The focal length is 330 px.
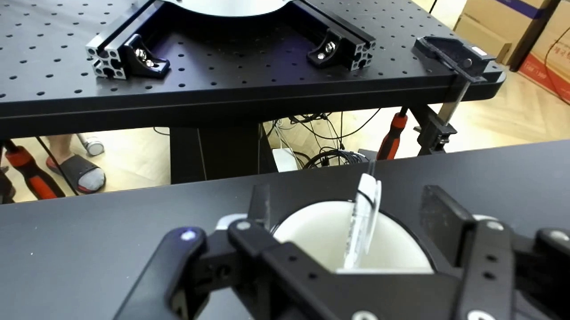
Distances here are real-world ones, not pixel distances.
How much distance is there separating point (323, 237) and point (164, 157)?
4.307 ft

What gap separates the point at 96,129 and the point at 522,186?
43.3 centimetres

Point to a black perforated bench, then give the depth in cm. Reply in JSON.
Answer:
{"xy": [240, 85], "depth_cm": 32.2}

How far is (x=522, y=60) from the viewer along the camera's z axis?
2.084m

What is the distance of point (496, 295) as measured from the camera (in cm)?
7.6

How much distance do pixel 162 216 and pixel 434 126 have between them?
0.326 metres

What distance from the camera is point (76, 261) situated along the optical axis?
0.255 meters

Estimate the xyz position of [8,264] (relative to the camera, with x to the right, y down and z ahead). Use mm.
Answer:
(-212, 78, 249)

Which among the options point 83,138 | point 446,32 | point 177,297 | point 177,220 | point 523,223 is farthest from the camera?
point 83,138

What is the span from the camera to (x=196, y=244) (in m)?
0.106

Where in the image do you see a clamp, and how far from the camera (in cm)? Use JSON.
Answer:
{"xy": [458, 58], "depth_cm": 36.2}

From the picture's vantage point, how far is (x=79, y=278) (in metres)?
0.245

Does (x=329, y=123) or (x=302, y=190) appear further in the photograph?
(x=329, y=123)

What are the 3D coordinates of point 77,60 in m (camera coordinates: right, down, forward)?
(-0.211, -0.103, 0.330)

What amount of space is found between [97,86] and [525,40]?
248.0 centimetres

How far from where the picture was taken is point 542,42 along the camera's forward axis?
196.5cm

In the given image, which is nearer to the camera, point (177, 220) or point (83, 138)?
point (177, 220)

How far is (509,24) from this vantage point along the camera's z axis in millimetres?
2054

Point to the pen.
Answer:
(361, 217)

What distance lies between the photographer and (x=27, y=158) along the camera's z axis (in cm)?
38.3
